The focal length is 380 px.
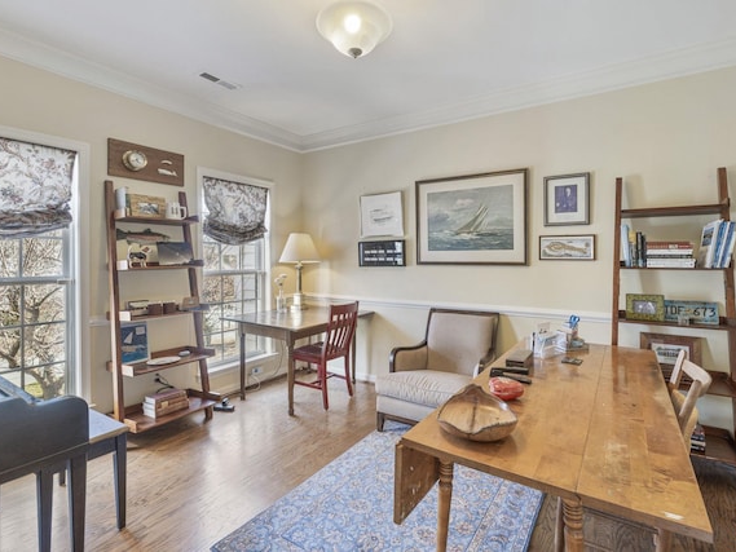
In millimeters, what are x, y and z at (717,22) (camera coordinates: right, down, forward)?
(2069, -1501, 2235)

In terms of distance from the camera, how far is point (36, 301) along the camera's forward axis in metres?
2.65

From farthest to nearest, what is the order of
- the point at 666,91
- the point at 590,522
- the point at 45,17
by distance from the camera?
the point at 666,91
the point at 45,17
the point at 590,522

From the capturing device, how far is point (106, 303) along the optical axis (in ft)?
9.60

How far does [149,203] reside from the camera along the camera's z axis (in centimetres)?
292

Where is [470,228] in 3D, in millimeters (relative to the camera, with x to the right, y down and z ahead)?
(922, -431, 3440)

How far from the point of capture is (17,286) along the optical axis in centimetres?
257

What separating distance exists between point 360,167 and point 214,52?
5.95ft

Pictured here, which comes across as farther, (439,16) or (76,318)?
(76,318)

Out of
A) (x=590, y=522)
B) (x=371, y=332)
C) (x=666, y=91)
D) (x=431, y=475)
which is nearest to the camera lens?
(x=431, y=475)

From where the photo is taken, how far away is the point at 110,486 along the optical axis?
89.5 inches

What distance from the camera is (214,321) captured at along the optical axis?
378 cm

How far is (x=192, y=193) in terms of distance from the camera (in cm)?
347

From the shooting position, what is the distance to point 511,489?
216 centimetres

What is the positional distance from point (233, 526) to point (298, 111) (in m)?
3.29

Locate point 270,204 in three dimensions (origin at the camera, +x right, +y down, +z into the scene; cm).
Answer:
(-106, -78, 422)

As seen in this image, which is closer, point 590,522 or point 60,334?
point 590,522

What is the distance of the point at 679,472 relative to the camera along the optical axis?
1.00m

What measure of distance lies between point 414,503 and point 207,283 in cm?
307

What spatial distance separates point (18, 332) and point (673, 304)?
4.37 metres

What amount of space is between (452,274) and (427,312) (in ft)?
1.46

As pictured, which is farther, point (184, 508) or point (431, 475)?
point (184, 508)

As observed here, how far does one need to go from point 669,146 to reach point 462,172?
1.50 m
